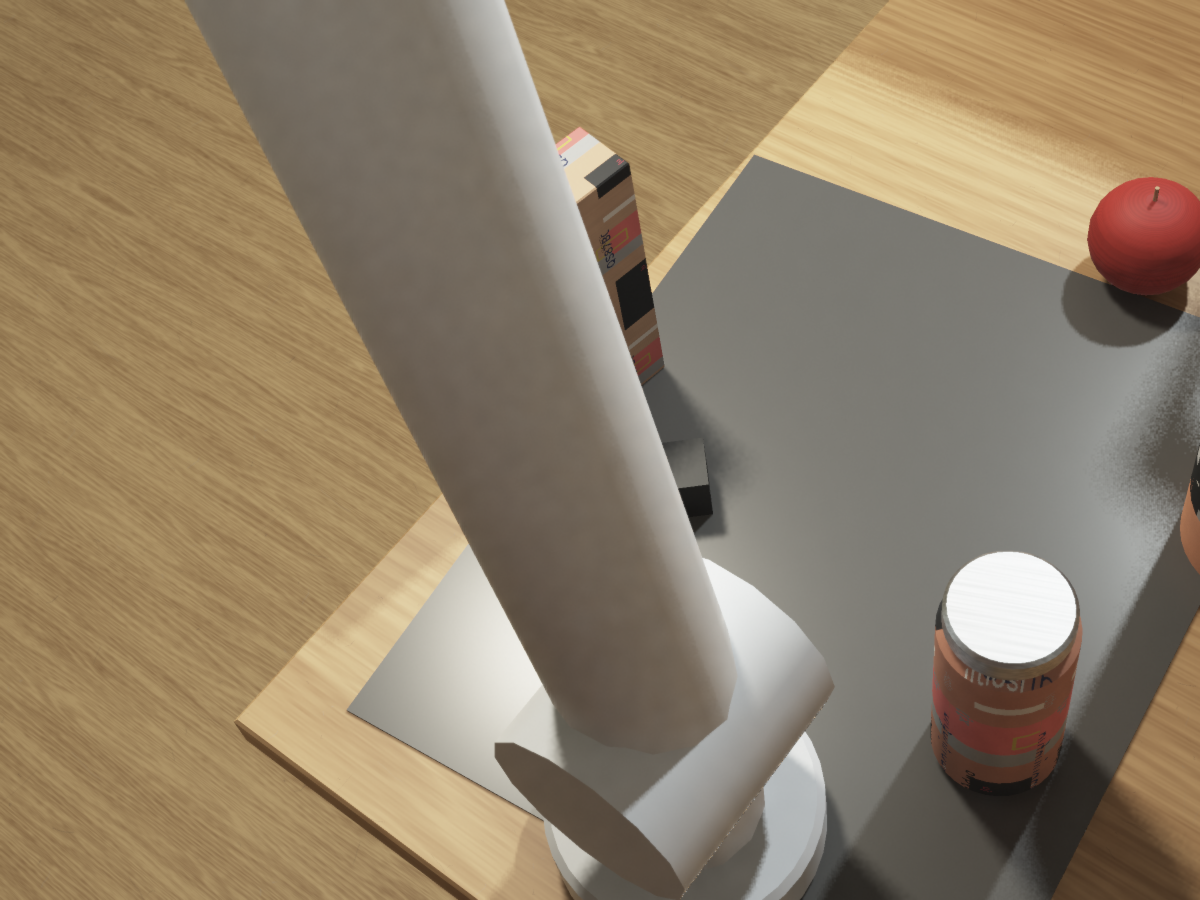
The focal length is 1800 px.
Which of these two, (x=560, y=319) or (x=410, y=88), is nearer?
(x=410, y=88)

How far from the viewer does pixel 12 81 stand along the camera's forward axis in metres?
2.422

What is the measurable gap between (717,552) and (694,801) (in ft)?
0.843

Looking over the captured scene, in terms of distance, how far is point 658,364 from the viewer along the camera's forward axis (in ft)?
3.515

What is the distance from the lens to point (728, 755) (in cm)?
77.4

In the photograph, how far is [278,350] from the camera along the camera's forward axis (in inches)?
82.74

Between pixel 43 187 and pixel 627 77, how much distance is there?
0.760 meters

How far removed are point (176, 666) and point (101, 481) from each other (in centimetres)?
26.9

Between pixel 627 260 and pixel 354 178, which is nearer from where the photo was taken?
pixel 354 178

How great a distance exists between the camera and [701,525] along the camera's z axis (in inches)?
39.92

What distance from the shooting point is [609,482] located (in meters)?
0.633

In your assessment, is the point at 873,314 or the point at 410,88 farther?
the point at 873,314

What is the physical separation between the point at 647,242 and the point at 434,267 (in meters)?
1.598

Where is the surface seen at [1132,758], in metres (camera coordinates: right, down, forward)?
(0.268, 0.155, 0.907)

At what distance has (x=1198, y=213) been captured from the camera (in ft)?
3.349

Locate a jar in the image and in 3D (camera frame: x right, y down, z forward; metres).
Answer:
[1003,671], at (0.177, 0.097, 0.790)

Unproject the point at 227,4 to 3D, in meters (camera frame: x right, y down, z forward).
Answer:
(-0.097, -0.115, 0.466)

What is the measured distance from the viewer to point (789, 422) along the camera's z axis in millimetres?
1045
